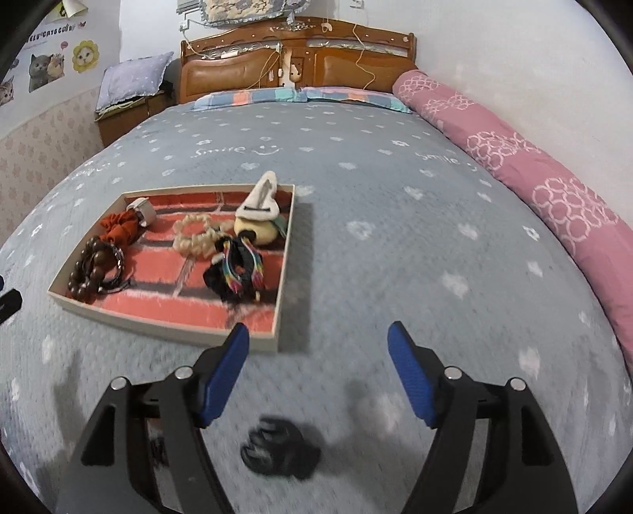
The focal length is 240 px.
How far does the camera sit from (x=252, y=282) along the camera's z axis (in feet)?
0.713

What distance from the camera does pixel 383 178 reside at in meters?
0.444

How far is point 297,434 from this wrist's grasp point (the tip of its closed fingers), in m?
0.083

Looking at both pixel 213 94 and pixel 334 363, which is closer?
pixel 334 363

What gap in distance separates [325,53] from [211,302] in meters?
1.816

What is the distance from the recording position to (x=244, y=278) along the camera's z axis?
216mm

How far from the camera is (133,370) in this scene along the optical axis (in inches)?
6.56

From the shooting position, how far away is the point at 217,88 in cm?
131.1

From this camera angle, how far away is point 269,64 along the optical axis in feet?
4.160

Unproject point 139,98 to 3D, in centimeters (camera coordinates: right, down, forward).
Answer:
(-128.9, -116.7, 110.4)

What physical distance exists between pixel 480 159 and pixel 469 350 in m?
0.703

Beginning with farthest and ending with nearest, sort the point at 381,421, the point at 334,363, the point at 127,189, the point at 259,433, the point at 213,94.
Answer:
the point at 213,94
the point at 127,189
the point at 334,363
the point at 381,421
the point at 259,433

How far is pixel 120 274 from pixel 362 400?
309mm

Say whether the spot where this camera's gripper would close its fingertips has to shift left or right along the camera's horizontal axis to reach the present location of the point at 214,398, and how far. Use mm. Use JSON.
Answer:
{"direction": "left", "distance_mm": 34}

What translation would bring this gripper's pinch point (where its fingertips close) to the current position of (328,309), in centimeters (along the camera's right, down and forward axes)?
(0.9, 1.2, 10.5)

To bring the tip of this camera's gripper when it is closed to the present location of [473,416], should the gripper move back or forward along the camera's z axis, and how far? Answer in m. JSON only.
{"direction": "back", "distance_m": 0.084}

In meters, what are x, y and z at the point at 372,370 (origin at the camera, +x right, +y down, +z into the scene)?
(0.047, 0.095, 0.189)

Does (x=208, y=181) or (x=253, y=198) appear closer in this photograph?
(x=253, y=198)

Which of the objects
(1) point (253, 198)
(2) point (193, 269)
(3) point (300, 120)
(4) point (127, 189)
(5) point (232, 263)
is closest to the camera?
(5) point (232, 263)

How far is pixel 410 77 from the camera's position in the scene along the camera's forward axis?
45.47 inches

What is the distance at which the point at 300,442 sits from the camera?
0.130 metres

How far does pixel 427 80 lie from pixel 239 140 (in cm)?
126.3

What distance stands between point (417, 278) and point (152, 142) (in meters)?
0.959

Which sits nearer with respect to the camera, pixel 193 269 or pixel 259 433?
pixel 259 433

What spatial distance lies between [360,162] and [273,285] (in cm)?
37.7

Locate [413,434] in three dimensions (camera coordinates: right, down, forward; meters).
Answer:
(0.076, 0.138, 0.145)

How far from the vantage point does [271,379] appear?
0.183 m
